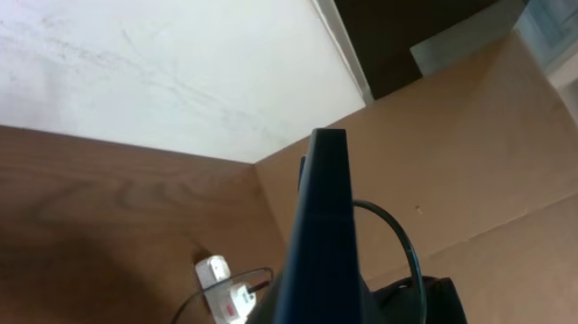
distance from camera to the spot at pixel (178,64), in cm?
46.0cm
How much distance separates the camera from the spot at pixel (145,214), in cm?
58.8cm
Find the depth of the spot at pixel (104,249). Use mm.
487mm
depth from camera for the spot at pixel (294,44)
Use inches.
20.8in
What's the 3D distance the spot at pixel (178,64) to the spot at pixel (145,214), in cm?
24.7cm
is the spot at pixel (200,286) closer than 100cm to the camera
Yes
